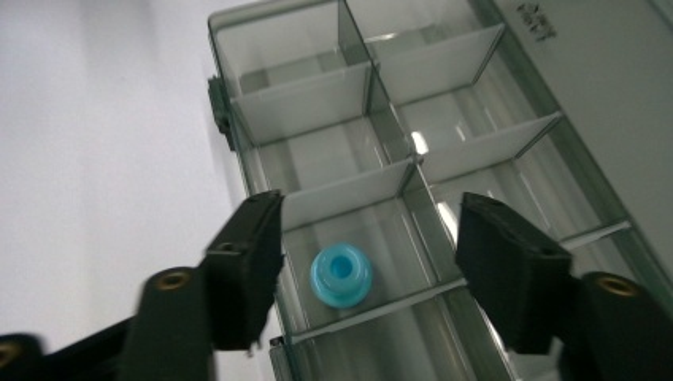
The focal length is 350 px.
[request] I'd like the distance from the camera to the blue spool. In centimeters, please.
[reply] Approx. 12.7 centimetres
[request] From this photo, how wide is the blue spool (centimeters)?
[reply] Approx. 2.2 centimetres
